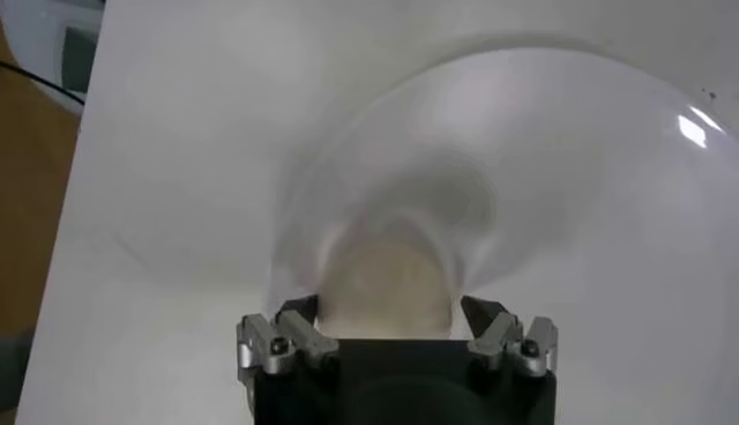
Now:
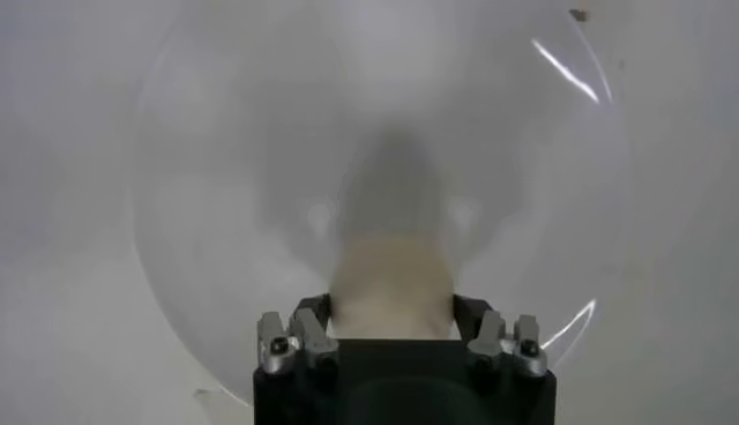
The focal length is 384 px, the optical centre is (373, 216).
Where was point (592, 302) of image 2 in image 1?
out of view
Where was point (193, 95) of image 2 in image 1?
[348, 188]
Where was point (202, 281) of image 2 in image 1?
hidden
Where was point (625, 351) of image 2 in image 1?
out of view
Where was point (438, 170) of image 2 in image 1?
[574, 309]
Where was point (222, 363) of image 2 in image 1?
out of view
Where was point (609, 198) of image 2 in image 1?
out of view
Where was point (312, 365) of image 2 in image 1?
on the gripper
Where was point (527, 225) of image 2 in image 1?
[659, 388]
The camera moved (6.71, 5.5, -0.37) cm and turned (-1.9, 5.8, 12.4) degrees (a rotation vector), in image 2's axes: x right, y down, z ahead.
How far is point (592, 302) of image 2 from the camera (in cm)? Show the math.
Same point in image 1: out of view, so can't triangulate
Depth by eye ≈ 26.8 cm
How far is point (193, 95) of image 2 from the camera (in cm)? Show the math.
Same point in image 1: (348, 188)
Lens distortion: small
With the camera's turn undone = (348, 188) rotated by (1.9, -5.8, -12.4) degrees = (302, 185)
Shift in x = 302 - 193 = 109 px
Pixels from centre = 302 - 373 = -71 px
Depth = (focal length × move right - pixels from centre × move ahead) / shift = (384 × 6.71 - (-71) × (-0.37)) / 109 = (2576.64 - 26.27) / 109 = 2550.37 / 109 = 23.4 cm
